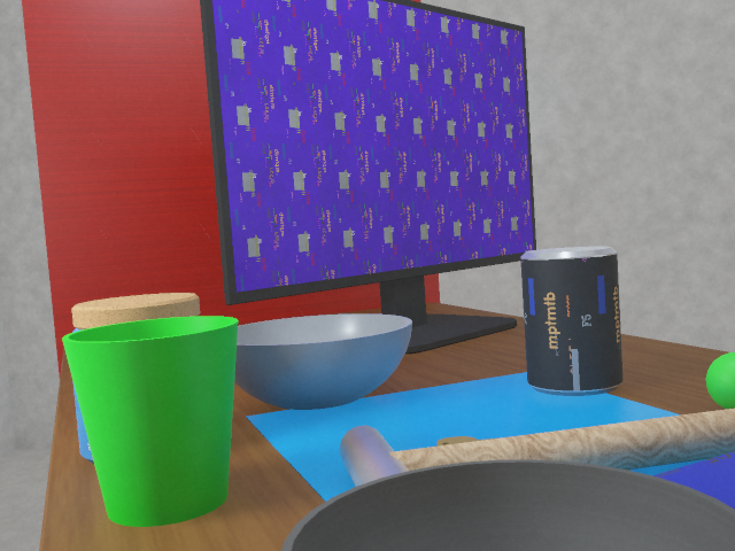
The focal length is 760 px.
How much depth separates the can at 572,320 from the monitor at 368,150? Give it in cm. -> 29.9
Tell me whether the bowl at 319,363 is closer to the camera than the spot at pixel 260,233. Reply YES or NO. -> YES
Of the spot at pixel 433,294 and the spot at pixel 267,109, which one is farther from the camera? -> spot at pixel 433,294
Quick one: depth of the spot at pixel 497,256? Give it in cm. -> 104.6
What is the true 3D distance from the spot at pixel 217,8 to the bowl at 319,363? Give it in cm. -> 38.1
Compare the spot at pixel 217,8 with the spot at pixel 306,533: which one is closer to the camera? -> spot at pixel 306,533
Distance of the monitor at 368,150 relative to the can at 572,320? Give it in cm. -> 38.0
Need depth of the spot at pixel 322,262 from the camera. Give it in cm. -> 81.8
